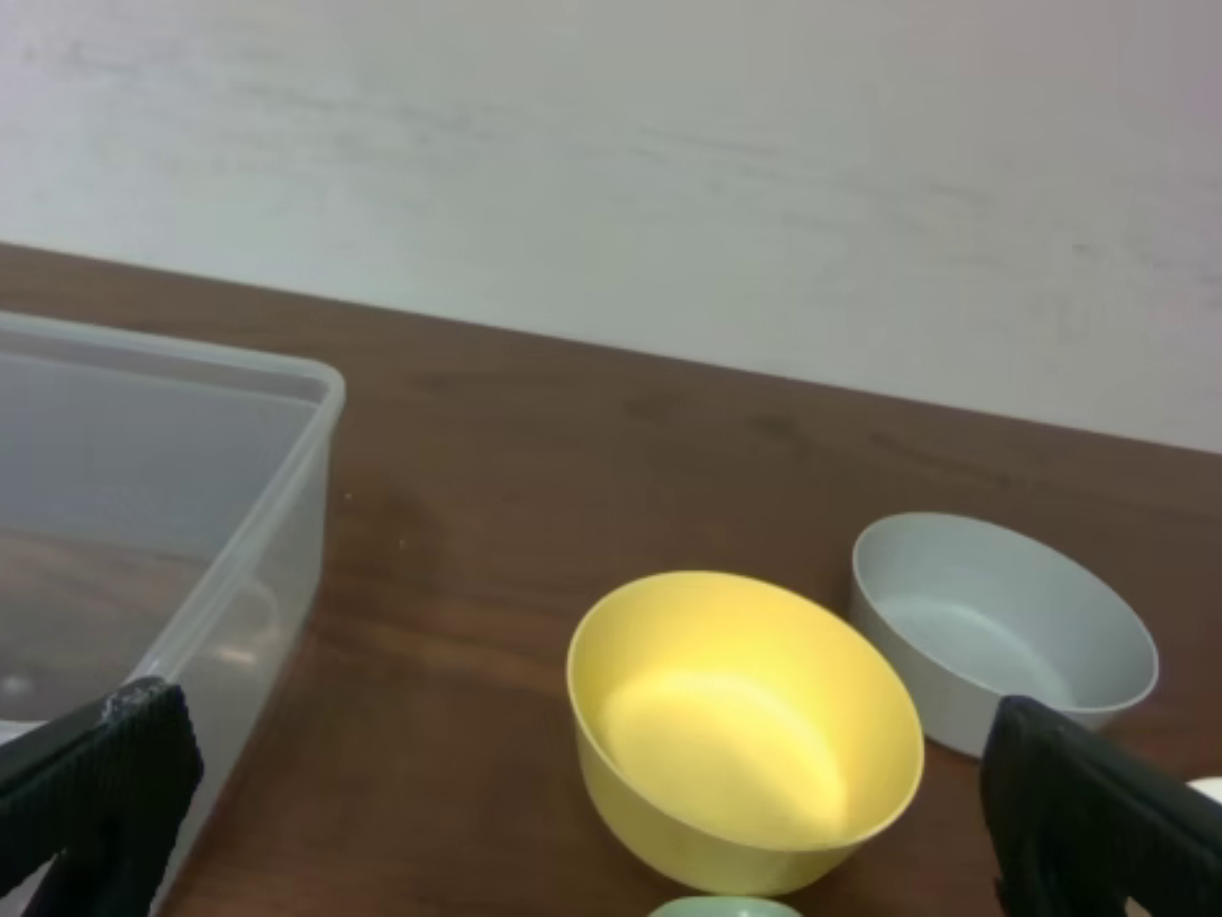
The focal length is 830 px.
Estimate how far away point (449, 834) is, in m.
0.265
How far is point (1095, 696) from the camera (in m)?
0.335
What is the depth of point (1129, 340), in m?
0.561
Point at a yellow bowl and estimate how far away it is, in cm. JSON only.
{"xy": [749, 729], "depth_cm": 31.6}
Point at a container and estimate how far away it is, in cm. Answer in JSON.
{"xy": [49, 480], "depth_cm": 34.1}
